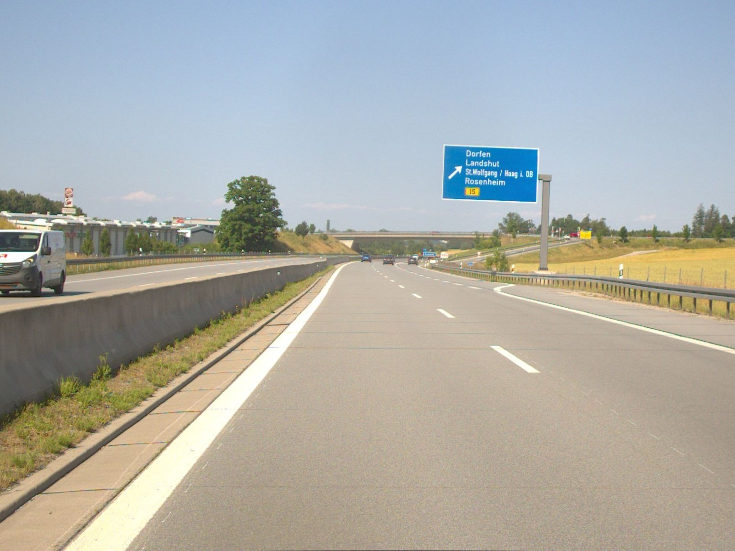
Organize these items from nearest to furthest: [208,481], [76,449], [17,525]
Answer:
1. [17,525]
2. [208,481]
3. [76,449]

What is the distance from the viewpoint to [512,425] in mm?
14030

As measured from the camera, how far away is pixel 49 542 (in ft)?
27.5

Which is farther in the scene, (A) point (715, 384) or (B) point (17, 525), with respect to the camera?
(A) point (715, 384)

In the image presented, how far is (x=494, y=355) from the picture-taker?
77.5ft

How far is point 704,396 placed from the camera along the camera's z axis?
17.0 m

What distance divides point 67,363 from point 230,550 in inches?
315

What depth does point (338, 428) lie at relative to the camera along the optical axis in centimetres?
1377

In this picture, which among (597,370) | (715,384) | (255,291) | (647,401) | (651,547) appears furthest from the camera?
(255,291)

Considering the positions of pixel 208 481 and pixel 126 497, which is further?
pixel 208 481

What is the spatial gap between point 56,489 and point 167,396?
6.08m

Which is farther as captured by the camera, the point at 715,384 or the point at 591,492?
the point at 715,384

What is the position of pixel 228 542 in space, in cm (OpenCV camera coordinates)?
(-73, 139, 826)

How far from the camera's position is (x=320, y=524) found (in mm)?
8839

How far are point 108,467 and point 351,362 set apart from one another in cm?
1041

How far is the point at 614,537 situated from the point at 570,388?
934cm

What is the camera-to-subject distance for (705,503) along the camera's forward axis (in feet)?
32.0

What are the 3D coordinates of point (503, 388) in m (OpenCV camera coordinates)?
(1.53, 1.26, 17.72)

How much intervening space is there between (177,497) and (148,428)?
420 cm

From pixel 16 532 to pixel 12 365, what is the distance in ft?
16.2

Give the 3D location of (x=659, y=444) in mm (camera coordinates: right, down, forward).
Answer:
(2346, 1352, 12634)

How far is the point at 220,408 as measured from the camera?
15.2 meters

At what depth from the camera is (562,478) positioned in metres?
10.7
